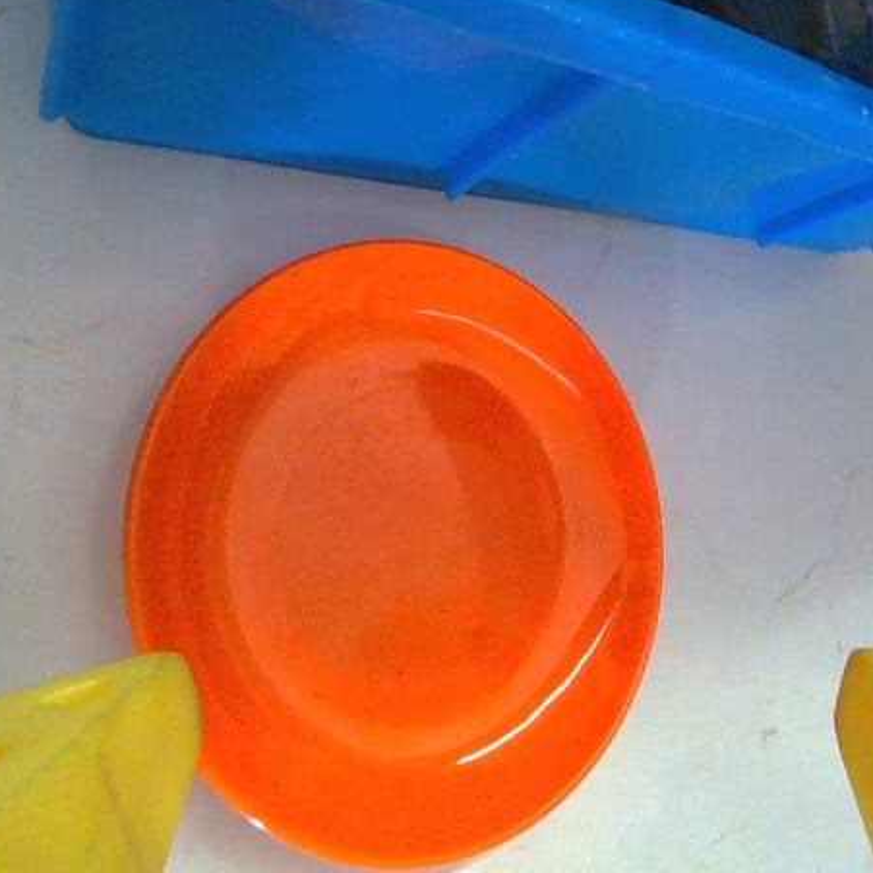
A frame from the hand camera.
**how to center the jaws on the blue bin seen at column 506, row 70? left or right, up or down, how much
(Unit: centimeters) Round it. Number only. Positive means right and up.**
(+0, +7)

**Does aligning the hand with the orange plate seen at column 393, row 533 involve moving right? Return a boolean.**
False

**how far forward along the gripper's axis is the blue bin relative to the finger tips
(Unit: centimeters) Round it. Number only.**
10

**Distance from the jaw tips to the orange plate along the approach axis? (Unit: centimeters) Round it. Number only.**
9

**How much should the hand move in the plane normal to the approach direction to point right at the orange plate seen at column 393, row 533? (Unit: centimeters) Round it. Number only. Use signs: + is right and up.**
(-3, -4)

